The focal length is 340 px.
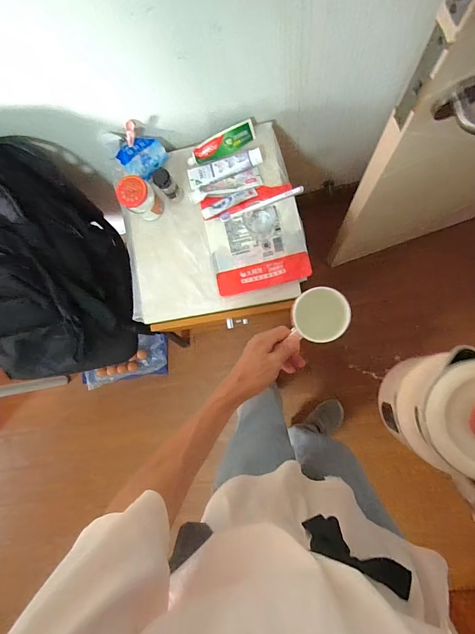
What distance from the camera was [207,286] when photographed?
32.49 inches

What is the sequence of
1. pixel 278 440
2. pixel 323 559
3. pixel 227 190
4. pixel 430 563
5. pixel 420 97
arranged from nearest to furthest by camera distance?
pixel 323 559
pixel 420 97
pixel 430 563
pixel 278 440
pixel 227 190

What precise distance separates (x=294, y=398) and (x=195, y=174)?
866 mm

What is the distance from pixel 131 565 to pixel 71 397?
1.465 metres

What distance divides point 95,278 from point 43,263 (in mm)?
137

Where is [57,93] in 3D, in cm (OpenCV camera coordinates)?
(-35.6, -44.1, 67.2)

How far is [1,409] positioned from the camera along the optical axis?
4.931 ft

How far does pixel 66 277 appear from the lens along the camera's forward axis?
2.801 feet

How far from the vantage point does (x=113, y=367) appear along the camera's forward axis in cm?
140.1

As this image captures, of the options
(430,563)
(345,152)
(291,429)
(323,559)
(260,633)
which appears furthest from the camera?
(291,429)

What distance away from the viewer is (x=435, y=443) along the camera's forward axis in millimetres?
380

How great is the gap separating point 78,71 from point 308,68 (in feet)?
1.488

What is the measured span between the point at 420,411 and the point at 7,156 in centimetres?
85.7

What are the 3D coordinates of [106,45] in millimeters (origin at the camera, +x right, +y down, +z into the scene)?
(-246, -509, 638)

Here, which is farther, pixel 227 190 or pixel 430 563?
pixel 227 190

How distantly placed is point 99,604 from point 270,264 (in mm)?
677

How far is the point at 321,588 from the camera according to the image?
0.309m

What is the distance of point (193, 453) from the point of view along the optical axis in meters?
0.417

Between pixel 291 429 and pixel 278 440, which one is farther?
pixel 291 429

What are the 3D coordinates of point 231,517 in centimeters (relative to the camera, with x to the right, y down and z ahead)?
(-0.9, 27.0, 45.8)

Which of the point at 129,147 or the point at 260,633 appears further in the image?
the point at 129,147

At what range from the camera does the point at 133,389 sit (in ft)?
5.033

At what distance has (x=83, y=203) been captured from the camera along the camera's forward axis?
0.884 meters
